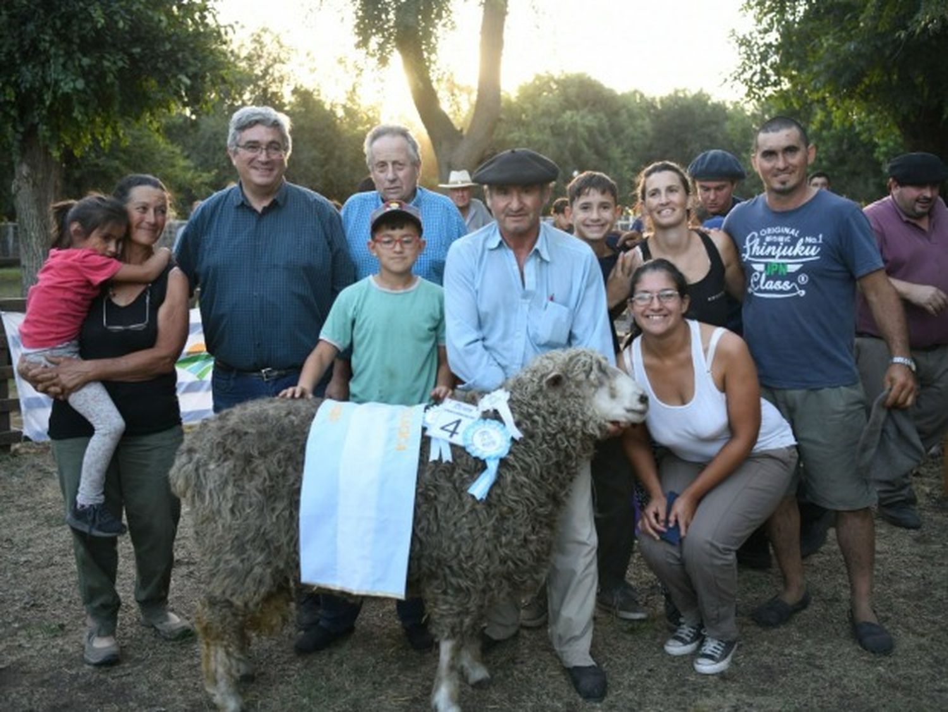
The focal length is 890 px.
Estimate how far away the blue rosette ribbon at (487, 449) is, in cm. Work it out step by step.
Opposite edges: (502, 422), (468, 493)
Real size ≈ 34.4 cm
Size in the image = √((502 - 468)² + (493 - 422)²) = 79 px
Distance = focal length × real size / size in the image = 890 × 34.4 / 79 = 387.5 cm
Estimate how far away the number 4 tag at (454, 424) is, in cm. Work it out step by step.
Opposite edges: (426, 408), (474, 422)
Real size ≈ 22.0 cm
Size in the image = √((474 - 426)² + (422 - 408)²) = 50 px
Distance = focal length × real size / size in the image = 890 × 22.0 / 50 = 391.6 cm
